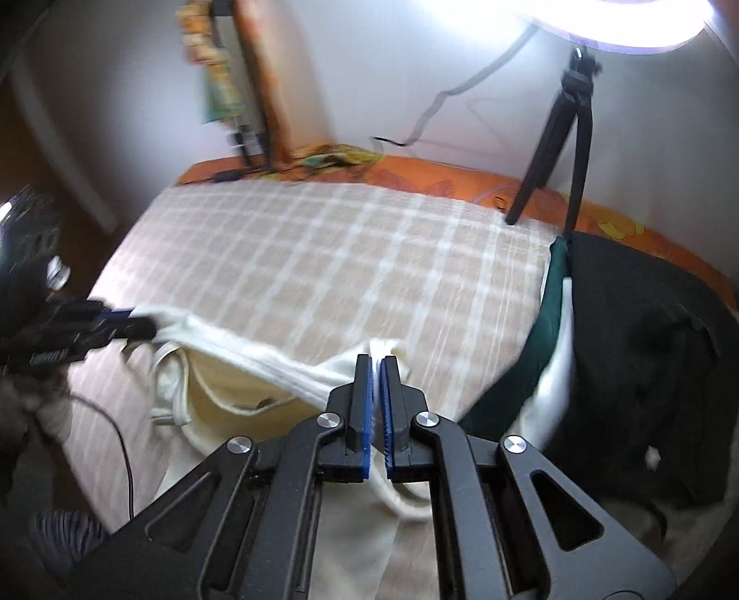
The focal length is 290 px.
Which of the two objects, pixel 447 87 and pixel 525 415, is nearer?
pixel 525 415

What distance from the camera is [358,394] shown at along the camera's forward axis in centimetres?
9.3

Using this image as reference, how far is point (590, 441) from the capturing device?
0.337 ft

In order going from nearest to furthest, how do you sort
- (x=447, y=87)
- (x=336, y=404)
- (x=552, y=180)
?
(x=336, y=404) < (x=447, y=87) < (x=552, y=180)

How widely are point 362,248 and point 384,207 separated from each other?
6.4cm

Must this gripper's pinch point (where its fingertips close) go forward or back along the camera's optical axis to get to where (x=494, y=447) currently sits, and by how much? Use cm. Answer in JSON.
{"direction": "back", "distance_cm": 6.1}

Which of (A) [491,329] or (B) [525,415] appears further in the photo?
(A) [491,329]

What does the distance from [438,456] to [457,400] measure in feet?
0.509

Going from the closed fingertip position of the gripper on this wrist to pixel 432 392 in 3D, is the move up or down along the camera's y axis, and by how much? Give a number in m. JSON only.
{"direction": "down", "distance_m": 0.044}

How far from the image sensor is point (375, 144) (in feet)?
1.220

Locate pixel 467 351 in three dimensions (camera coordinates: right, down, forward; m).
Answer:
(0.080, 0.051, 0.223)

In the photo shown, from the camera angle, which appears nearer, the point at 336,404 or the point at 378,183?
the point at 336,404

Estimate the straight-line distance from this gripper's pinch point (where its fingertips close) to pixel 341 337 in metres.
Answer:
0.120

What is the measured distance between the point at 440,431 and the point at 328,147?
420 mm

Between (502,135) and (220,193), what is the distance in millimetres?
430

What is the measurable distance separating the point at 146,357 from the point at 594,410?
42.2cm

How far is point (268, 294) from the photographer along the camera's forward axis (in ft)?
0.919

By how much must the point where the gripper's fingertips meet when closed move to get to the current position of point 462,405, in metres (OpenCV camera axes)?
(0.070, 0.054, 0.072)

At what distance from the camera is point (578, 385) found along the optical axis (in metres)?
0.121

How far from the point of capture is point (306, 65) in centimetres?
28.3

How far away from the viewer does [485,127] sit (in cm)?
28.6

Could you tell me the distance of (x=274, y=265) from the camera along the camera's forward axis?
29.9 centimetres

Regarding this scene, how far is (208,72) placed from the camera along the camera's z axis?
0.800 ft

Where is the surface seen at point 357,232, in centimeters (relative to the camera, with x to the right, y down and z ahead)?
(-1.5, -6.3, 30.6)

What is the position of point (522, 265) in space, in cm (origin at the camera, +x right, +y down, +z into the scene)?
(15.2, -2.5, 25.7)

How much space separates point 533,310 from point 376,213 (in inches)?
7.82

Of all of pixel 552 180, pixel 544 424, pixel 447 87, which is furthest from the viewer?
pixel 552 180
